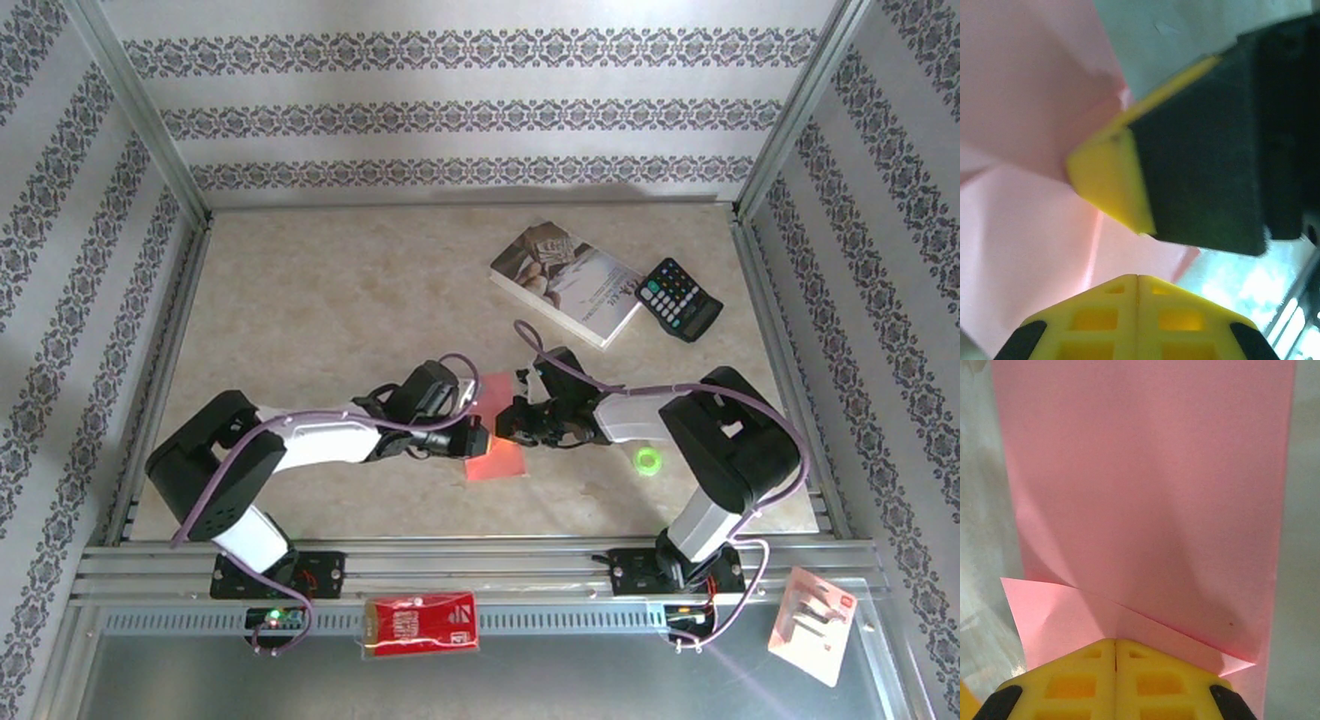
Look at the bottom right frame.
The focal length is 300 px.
Question: side-to-side offset of the paper at <1151, 487> from fingertips
Reply in plain English.
Answer: The side-to-side move that centers the gripper on the paper at <1151, 487> is 0.009 meters to the right.

Question: In the gripper's camera frame: up or down to point at the paper at <1151, 487>? Reply in plain English.
Answer: Per the wrist feed, pointing the jaws at the paper at <1151, 487> needs a move up.

